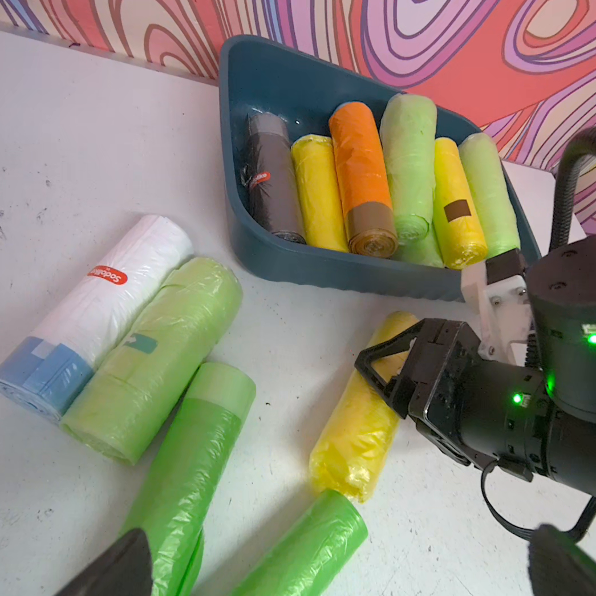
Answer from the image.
Quick one: fingertip distance to the pale green roll at (159, 355)?
Answer: 18.3 cm.
Figure out the distance from the fingertips to the grey-brown roll at (272, 182).
Answer: 32.1 cm.
How much space is there between your fingertips and the white roll at (118, 282)?
Answer: 22.9 cm.
The orange roll at (357, 159) is how far from the camera?
Answer: 36.0 cm.
